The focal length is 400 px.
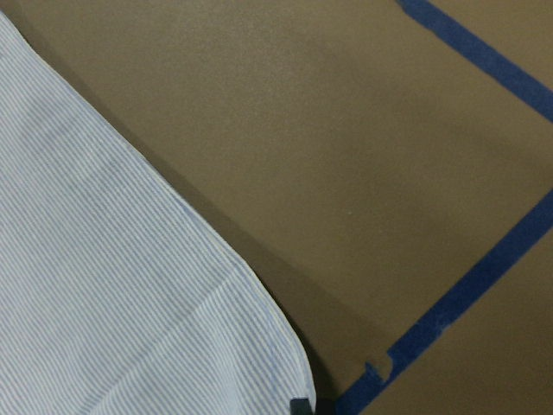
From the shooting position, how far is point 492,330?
0.158 meters

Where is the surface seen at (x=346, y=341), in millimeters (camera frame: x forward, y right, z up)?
(172, 30, -58)

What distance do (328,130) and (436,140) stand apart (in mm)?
47

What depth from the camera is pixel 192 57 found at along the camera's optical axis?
0.681 feet

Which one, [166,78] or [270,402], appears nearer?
[270,402]

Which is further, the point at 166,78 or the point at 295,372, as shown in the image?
the point at 166,78

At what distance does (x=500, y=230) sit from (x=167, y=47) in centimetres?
18.4

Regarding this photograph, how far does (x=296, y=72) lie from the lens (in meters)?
0.192

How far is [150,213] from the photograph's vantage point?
0.662 ft

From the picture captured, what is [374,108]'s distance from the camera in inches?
7.09

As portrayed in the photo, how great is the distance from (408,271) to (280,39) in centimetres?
12.5

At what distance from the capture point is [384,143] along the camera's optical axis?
0.581 ft

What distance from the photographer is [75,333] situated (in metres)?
0.204

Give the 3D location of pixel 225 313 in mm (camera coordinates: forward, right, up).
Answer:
(183, -24, -49)

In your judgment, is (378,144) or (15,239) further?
(15,239)

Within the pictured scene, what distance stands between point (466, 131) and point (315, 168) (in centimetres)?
6.5

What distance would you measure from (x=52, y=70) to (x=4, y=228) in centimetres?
9.4

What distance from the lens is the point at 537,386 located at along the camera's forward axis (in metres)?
0.152

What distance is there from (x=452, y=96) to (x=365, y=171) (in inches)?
1.91

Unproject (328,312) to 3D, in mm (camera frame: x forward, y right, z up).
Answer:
(175, 22, -47)

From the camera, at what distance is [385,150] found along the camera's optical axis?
177 millimetres
